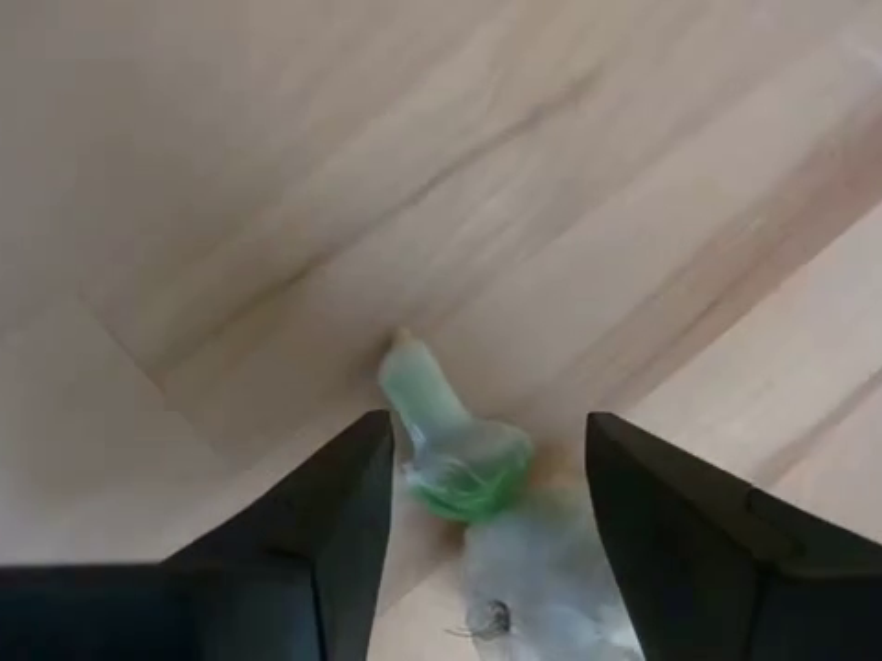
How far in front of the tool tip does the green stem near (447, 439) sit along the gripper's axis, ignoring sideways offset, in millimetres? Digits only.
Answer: 13
